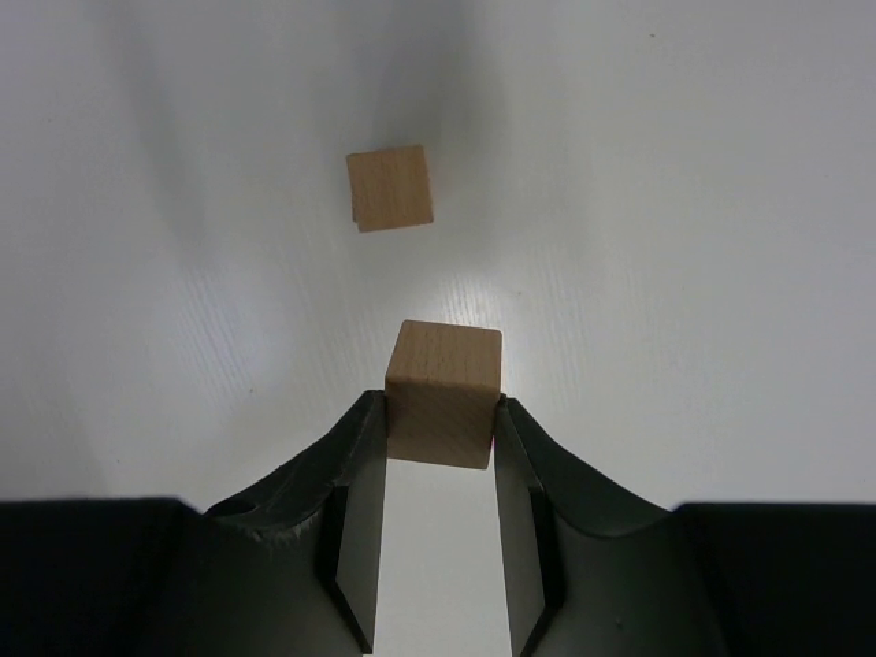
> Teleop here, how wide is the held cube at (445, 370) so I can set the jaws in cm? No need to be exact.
That'd be about 3cm.
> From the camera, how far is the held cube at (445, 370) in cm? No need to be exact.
Maybe 14cm.
